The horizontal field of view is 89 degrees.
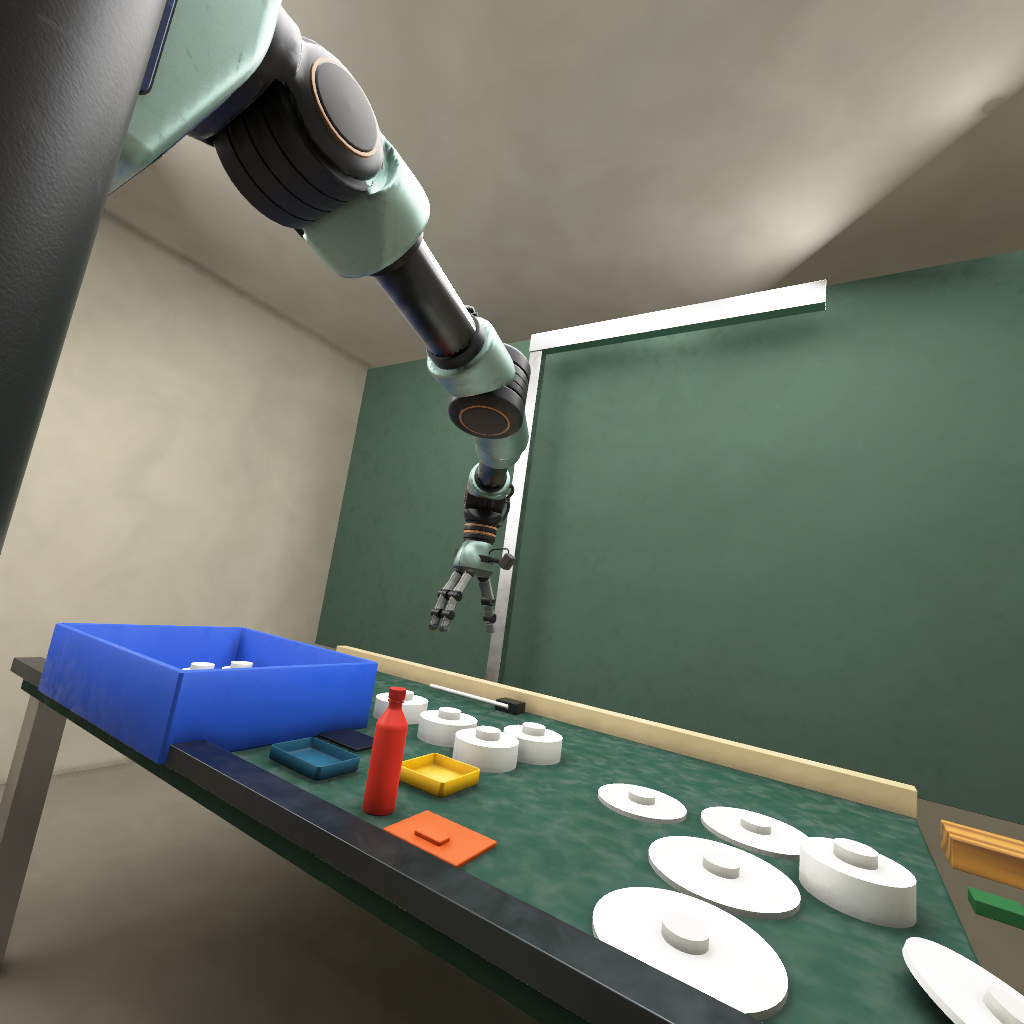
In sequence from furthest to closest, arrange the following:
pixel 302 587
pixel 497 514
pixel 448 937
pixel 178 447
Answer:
pixel 302 587
pixel 178 447
pixel 497 514
pixel 448 937

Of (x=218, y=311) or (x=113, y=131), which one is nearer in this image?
(x=113, y=131)

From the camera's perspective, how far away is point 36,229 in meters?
0.106

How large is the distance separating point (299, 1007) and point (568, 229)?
2.725 meters

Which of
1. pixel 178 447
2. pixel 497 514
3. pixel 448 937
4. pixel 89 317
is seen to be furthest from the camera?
pixel 178 447

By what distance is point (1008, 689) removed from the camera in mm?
1351

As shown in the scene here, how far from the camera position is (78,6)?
0.109 meters

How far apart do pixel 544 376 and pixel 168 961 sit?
233.9 cm

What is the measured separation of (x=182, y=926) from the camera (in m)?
1.529

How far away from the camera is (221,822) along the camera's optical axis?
2162 mm

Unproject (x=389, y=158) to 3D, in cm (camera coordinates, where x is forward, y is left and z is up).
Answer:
(42.6, 10.1, 29.2)

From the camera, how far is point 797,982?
557 mm

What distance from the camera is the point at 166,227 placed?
254.6cm

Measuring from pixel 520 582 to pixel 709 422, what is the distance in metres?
0.985

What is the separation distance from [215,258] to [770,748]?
133.09 inches

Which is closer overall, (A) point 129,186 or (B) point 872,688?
(B) point 872,688

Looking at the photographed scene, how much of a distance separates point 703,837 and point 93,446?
9.728 feet

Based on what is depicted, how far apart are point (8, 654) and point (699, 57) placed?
341.6 cm

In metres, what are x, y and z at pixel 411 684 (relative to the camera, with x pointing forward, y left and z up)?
(1.917, 0.375, -0.643)

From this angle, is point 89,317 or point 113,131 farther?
point 89,317

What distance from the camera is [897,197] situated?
1817 mm

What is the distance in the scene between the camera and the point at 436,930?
1.948ft

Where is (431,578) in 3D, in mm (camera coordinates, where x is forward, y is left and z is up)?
(2459, 385, -318)
